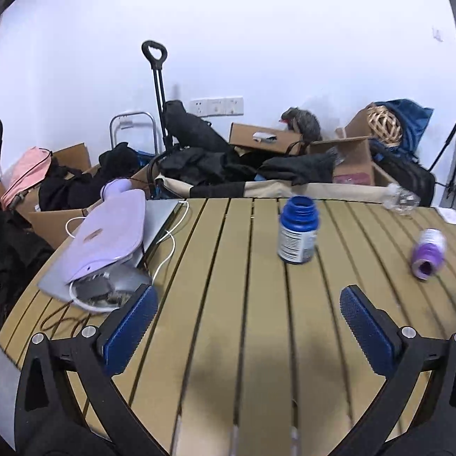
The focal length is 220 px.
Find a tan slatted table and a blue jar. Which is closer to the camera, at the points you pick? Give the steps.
Tan slatted table: pixel (236, 315), depth ≈ 26.1 cm
Blue jar: pixel (298, 229), depth ≈ 30.2 cm
Depths: 26.1 < 30.2
Closer: tan slatted table
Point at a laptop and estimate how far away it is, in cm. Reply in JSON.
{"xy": [160, 219], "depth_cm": 41.5}
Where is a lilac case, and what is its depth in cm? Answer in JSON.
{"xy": [113, 235], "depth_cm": 30.4}
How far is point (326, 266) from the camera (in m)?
0.33
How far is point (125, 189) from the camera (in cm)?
45.0
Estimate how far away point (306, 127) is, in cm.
71.1
